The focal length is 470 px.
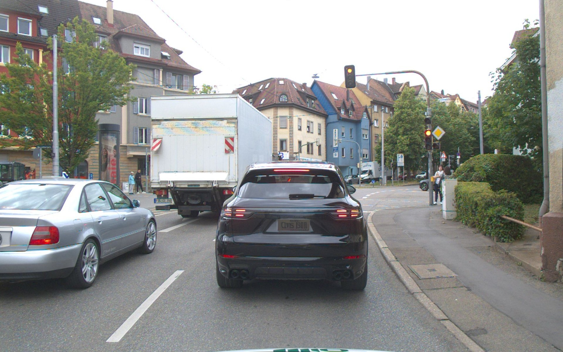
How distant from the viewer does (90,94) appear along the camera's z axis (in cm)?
2800

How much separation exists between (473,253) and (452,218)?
5.07 metres

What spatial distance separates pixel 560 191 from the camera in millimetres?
6338

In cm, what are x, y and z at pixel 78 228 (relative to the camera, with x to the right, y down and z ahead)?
(-259, 65, 590)

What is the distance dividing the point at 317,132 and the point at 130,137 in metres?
32.7

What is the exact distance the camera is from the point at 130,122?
52425mm

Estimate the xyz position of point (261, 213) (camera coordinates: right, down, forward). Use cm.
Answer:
(-29, 45, 555)

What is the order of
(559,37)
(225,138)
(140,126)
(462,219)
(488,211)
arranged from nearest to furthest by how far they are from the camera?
1. (559,37)
2. (488,211)
3. (462,219)
4. (225,138)
5. (140,126)

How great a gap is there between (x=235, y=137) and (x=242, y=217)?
7.60 metres

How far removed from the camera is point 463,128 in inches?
2956

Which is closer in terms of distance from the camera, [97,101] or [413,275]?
[413,275]

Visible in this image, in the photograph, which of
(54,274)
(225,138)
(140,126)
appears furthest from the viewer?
(140,126)

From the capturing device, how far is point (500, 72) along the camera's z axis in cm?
1666

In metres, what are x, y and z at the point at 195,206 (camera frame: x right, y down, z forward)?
(-2.56, 0.90, 13.36)

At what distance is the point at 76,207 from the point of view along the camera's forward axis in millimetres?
6132

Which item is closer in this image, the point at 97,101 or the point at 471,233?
the point at 471,233

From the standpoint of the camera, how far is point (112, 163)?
33653mm

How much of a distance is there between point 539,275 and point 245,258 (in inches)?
158

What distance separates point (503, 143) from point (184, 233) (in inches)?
460

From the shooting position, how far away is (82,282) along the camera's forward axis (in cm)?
599

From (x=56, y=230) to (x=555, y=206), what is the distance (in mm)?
6368

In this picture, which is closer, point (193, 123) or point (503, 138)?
point (193, 123)

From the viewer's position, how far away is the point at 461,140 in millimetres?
68000
